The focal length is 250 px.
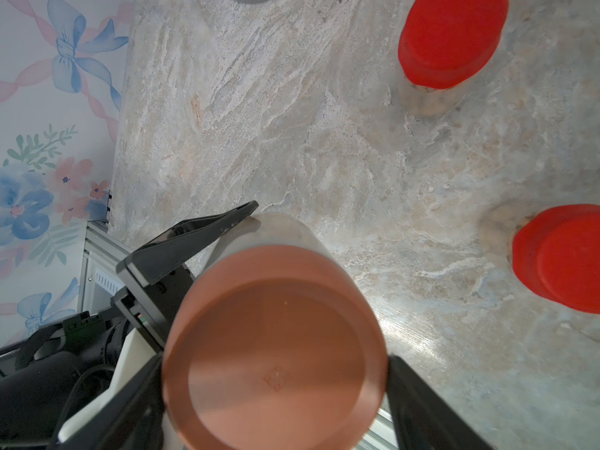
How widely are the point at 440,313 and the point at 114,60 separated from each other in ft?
2.500

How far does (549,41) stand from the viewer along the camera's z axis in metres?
0.282

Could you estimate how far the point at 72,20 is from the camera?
443mm

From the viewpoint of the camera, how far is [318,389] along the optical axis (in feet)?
0.292

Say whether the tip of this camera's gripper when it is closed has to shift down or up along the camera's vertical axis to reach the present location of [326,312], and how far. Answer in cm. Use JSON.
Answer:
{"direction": "up", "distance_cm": 2.4}

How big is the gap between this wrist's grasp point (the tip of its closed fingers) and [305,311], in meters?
0.028

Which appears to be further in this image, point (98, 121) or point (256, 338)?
point (98, 121)

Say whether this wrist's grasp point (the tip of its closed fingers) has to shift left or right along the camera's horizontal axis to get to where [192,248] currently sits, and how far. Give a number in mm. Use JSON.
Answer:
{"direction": "left", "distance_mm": 59}

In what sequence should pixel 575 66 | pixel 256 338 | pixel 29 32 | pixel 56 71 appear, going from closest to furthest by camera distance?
pixel 256 338
pixel 575 66
pixel 29 32
pixel 56 71

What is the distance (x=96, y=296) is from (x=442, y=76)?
0.783m

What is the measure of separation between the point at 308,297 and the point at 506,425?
0.400 m

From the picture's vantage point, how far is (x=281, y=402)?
8.8 cm

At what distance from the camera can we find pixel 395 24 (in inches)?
12.85

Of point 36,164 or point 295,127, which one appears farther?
point 36,164

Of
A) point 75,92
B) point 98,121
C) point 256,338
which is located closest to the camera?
point 256,338

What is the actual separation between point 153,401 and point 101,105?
26.55 inches

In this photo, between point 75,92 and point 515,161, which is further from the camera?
point 75,92

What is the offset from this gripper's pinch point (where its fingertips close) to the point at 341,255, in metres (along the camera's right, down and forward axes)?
(0.065, -0.009, 0.281)

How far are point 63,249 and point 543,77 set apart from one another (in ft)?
2.889

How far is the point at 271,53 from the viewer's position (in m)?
0.386

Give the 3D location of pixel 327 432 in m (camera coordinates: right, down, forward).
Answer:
(0.009, 0.070, 0.092)

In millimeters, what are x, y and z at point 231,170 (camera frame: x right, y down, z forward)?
(-121, -88, 429)

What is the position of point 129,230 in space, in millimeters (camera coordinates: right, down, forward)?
(-380, 11, 533)

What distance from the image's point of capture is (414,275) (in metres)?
0.345

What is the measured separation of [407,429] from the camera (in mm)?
84

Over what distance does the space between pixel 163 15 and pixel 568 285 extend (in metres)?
0.649

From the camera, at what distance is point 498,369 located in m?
0.322
